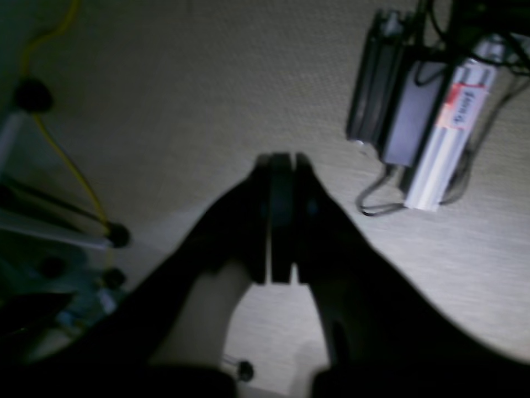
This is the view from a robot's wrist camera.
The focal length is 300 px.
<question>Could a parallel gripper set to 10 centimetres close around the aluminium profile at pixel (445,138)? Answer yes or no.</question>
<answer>Yes</answer>
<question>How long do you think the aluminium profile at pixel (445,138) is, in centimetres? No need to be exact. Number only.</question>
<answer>30</answer>
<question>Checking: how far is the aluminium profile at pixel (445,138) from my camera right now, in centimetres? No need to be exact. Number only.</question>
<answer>58</answer>
